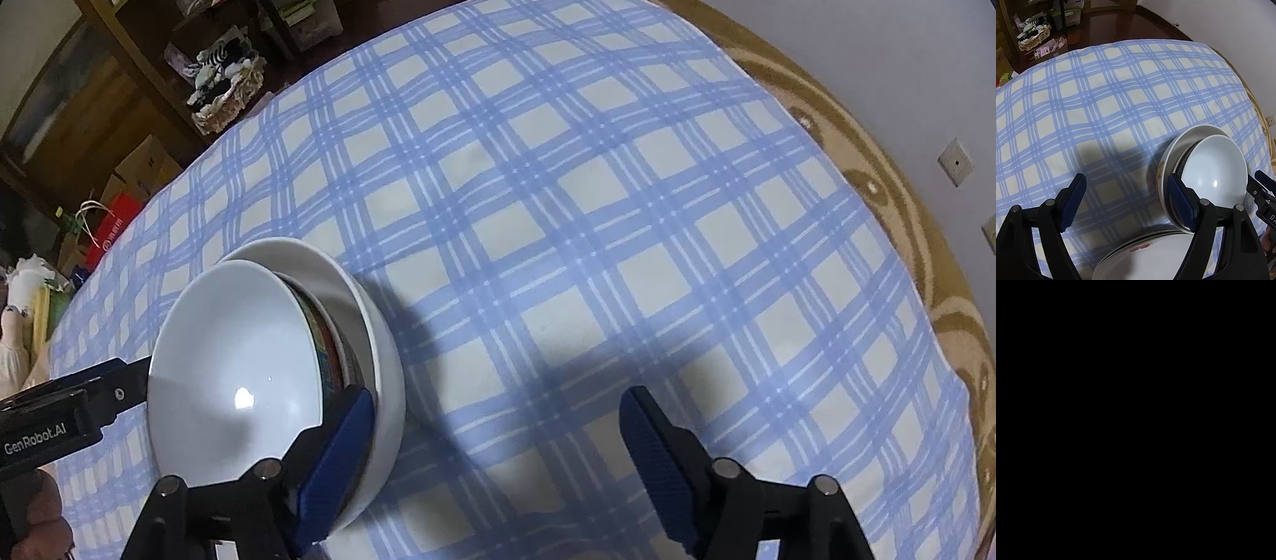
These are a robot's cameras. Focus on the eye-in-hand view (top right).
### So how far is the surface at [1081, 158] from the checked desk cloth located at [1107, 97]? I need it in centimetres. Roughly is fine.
about 10 cm

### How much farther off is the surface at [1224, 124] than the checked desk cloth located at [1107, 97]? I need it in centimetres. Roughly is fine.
about 3 cm

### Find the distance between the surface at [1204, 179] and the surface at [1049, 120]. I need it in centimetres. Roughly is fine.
about 23 cm

